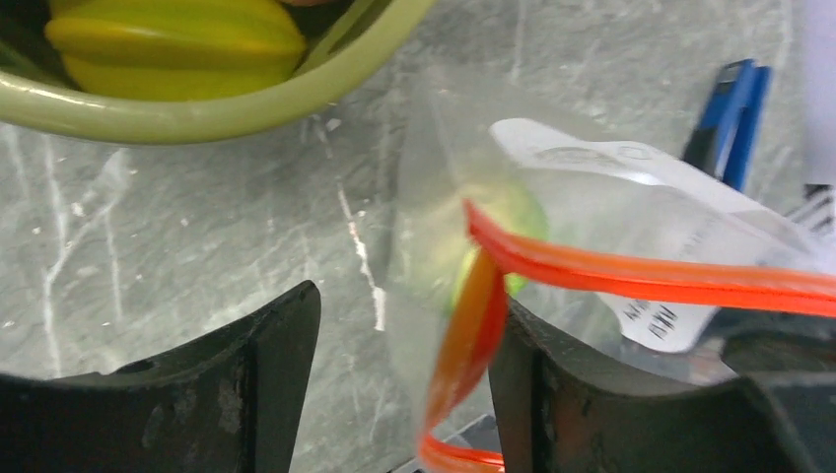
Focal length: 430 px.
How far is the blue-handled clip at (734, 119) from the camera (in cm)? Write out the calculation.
Actual size ≈ 5.5 cm
Edges: (705, 107), (757, 130)
Size in pixels = √((757 − 705)² + (130 − 107)²) = 57 px
Distance = focal length × actual size ÷ size in pixels = 430 × 5.5 ÷ 57 = 41.5 cm
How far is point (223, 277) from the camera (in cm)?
25.3
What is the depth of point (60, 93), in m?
0.079
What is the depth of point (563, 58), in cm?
34.7
